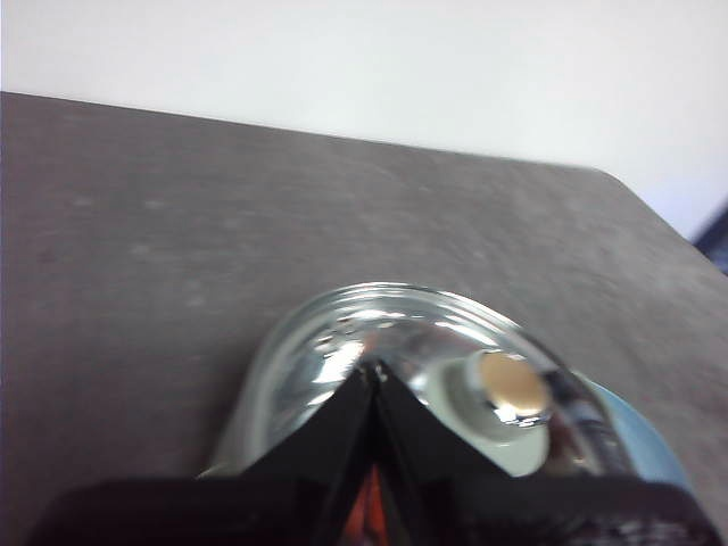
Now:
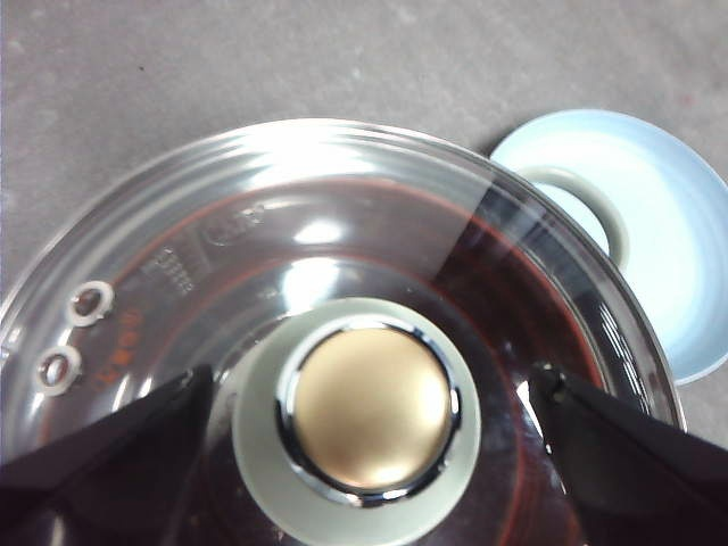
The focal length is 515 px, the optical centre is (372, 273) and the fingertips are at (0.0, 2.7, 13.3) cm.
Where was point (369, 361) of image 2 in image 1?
[510, 366]
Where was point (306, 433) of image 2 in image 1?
[487, 386]
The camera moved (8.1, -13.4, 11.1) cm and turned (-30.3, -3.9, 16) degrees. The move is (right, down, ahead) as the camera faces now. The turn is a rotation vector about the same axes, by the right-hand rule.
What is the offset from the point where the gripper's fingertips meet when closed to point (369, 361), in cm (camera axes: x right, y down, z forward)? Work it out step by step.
Match in image 1: (510, 366)
Lens distortion: small
Without the rotation = (510, 366) rotated by (30.3, 3.9, -16) degrees = (541, 35)
Parallax in y = 35 − 361 = -326 px
Pixels from centre = 35 − 273 = -238 px
Depth = (focal length × move down − pixels from centre × move ahead) ÷ parallax = (515 × (-13.4) − (-238) × 11.1) ÷ (-326) = (-6901 − (-2641.8)) ÷ (-326) = -4259.2 ÷ (-326) = 13.1 cm
Right of the camera = (x − centre x) × depth ÷ focal length = (369 − 372) × 13.1 ÷ 515 = -0.1 cm
Down from the camera = (y − centre y) × depth ÷ focal length = (361 − 273) × 13.1 ÷ 515 = 2.2 cm
Offset = (right, down, depth) − fingertips = (-0.1, 2.2, 13.1) − (0.0, 2.7, 13.3) = (-0.1, -0.5, -0.2) cm
Between the fingers? yes
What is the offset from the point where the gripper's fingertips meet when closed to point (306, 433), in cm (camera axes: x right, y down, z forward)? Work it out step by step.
Match in image 1: (487, 386)
Lens distortion: small
Without the rotation = (487, 386) rotated by (30.3, 3.9, -16) degrees = (519, 65)
Parallax in y = 65 − 433 = -368 px
Pixels from centre = 65 − 273 = -208 px
Depth = (focal length × move down − pixels from centre × move ahead) ÷ parallax = (515 × (-13.4) − (-208) × 11.1) ÷ (-368) = (-6901 − (-2308.8)) ÷ (-368) = -4592.2 ÷ (-368) = 12.5 cm
Right of the camera = (x − centre x) × depth ÷ focal length = (306 − 372) × 12.5 ÷ 515 = -1.6 cm
Down from the camera = (y − centre y) × depth ÷ focal length = (433 − 273) × 12.5 ÷ 515 = 3.9 cm
Offset = (right, down, depth) − fingertips = (-1.6, 3.9, 12.5) − (0.0, 2.7, 13.3) = (-1.6, 1.2, -0.8) cm
Between the fingers? yes
